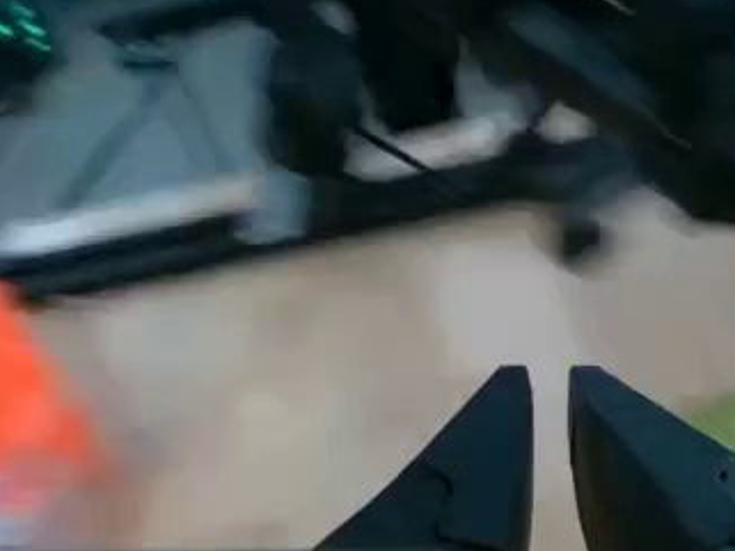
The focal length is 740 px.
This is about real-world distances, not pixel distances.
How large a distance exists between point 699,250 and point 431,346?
0.208 metres

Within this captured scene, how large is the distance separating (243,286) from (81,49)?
15.587 ft

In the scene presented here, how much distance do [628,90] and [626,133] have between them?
0.062 ft

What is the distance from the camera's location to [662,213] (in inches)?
22.11

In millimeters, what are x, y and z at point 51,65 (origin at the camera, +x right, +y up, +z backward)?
(-1890, 1282, -4781)

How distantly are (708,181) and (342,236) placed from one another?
0.400m

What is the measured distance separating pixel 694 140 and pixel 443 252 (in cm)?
32.8

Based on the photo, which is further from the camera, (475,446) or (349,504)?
(349,504)

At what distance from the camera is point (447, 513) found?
64 mm

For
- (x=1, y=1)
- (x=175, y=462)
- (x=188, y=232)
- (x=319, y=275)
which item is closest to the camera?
(x=175, y=462)

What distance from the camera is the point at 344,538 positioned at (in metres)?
0.062

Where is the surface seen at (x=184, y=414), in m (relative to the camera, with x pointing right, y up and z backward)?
(-0.122, -0.095, -0.531)

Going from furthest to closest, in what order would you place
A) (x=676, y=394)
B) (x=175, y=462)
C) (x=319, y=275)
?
(x=319, y=275)
(x=175, y=462)
(x=676, y=394)

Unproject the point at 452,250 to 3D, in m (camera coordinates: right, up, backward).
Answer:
(0.071, 0.021, -0.606)

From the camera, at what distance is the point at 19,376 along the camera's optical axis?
0.452 m

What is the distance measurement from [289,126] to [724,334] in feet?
1.206

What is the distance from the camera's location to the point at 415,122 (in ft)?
2.563

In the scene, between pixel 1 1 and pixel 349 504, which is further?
pixel 1 1

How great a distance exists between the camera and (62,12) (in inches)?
191.83

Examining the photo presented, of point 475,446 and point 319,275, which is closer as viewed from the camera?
point 475,446

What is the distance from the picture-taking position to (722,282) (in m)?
0.479

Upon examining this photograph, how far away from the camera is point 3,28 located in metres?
4.579

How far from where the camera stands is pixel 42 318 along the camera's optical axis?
27.22 inches
